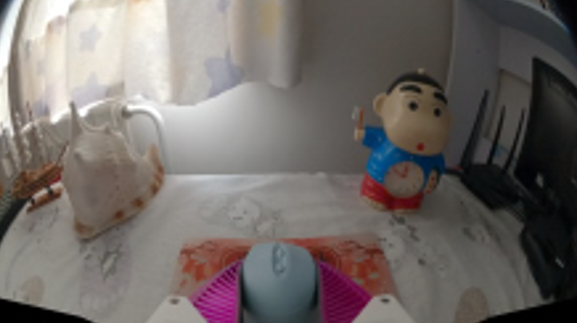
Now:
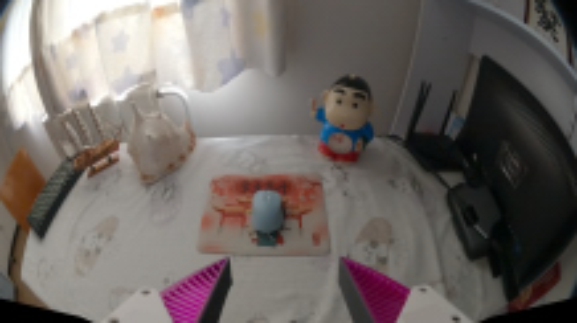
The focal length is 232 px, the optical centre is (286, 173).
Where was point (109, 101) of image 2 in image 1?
[69, 118]
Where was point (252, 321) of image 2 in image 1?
out of view
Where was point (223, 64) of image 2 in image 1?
[213, 66]
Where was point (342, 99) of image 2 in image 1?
[418, 101]
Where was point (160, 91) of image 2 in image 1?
[127, 108]
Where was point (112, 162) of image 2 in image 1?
[53, 197]
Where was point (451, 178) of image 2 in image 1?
[513, 215]
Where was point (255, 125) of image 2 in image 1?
[253, 166]
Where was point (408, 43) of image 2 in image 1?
[444, 56]
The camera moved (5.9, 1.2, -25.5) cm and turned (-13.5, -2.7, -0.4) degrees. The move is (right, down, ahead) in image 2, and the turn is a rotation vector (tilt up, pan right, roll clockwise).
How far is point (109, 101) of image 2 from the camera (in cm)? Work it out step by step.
Same point in image 1: (69, 118)
Lens distortion: too large to triangulate
Depth ≈ 64.9 cm
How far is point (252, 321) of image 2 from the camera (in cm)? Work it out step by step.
Same point in image 1: out of view, so can't triangulate
Depth ≈ 33.1 cm
